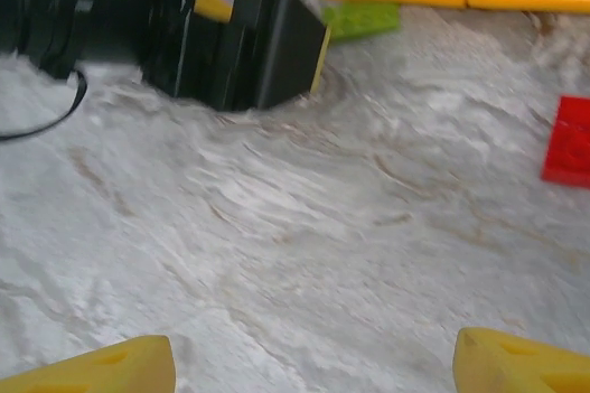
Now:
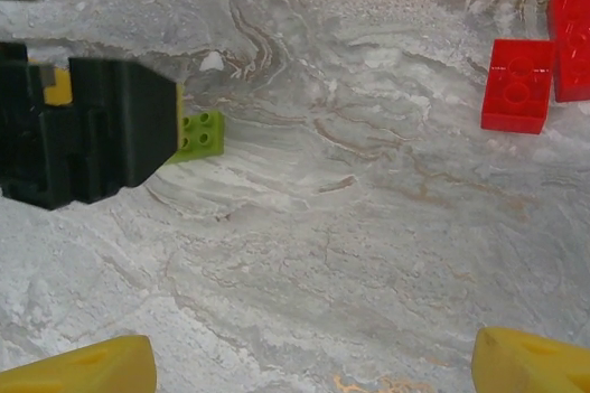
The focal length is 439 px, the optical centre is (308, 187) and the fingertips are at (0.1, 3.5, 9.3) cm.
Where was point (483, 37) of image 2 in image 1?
[547, 89]
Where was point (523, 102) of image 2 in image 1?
[586, 158]
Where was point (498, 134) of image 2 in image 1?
[557, 187]
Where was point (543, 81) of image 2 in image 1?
out of view
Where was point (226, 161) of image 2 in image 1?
[287, 186]
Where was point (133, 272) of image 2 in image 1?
[191, 282]
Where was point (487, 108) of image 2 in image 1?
[549, 160]
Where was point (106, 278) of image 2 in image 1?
[166, 285]
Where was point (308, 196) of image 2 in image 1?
[364, 228]
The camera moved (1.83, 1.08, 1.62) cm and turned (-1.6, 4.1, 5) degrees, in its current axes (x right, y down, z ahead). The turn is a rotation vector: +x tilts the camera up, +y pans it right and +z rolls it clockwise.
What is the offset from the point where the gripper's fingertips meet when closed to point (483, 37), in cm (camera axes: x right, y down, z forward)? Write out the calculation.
Same point in image 1: (547, 89)
Lens distortion: small
With the camera's turn undone = (547, 89) rotated by (1.6, -4.1, -5) degrees = (500, 61)
Shift in y = 61 - 37 = 24 px
Pixels from centre = 61 - 187 = -126 px
Depth = (focal length · move down - pixels from centre · move ahead) / shift = (439 · 1.08 - (-126) · 1.62) / 24 = (474.12 - (-204.12)) / 24 = 678.24 / 24 = 28.3 cm
Right of the camera = (x - centre x) · depth / focal length = (483 - 308) · 28.3 / 439 = 11.3 cm
Down from the camera = (y - centre y) · depth / focal length = (37 - 187) · 28.3 / 439 = -9.7 cm
Offset = (right, down, depth) - fingertips = (11.3, -9.7, 28.3) - (0.1, 3.5, 9.3) = (11.2, -13.2, 19.0) cm
Between the fingers? no
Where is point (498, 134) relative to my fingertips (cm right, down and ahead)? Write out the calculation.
Same point in image 1: (557, 187)
Lens distortion: small
With the camera's turn undone = (557, 187) rotated by (1.6, -4.1, -5) degrees = (516, 155)
Shift in y = 155 - 134 = 21 px
Pixels from centre = 155 - 187 = -32 px
Depth = (focal length · move down - pixels from centre · move ahead) / shift = (439 · 1.08 - (-32) · 1.62) / 21 = (474.12 - (-51.84)) / 21 = 525.96 / 21 = 25.0 cm
Right of the camera = (x - centre x) · depth / focal length = (498 - 308) · 25.0 / 439 = 10.8 cm
Down from the camera = (y - centre y) · depth / focal length = (134 - 187) · 25.0 / 439 = -3.0 cm
Offset = (right, down, depth) - fingertips = (10.8, -3.0, 25.0) - (0.1, 3.5, 9.3) = (10.7, -6.5, 15.7) cm
Between the fingers? no
